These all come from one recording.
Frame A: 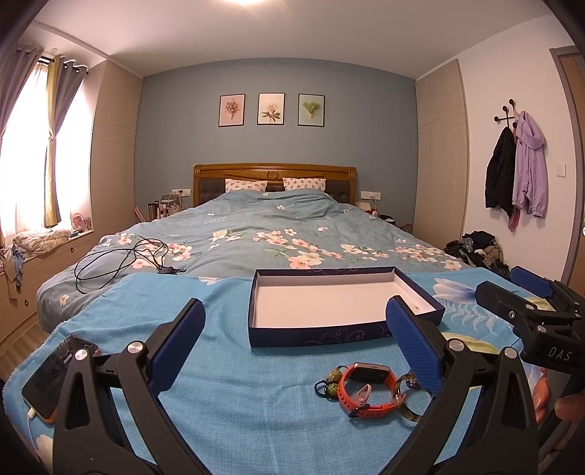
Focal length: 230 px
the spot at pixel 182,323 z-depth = 0.3 ft.
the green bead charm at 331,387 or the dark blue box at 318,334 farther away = The dark blue box.
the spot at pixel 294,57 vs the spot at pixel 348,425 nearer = The spot at pixel 348,425.
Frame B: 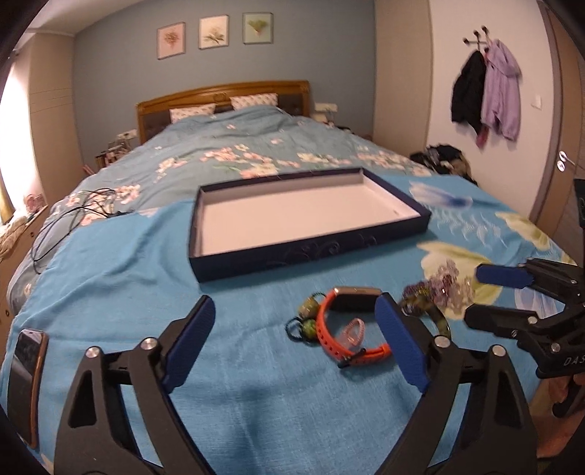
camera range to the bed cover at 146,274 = 0.7 ft.
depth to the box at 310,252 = 0.7 ft.
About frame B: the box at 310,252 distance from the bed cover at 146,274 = 0.6 ft.
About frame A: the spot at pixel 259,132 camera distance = 7.4 ft.
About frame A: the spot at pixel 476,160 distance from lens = 4.7 ft.
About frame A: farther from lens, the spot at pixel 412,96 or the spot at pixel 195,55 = The spot at pixel 412,96.
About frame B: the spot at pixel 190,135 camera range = 4.5 ft.
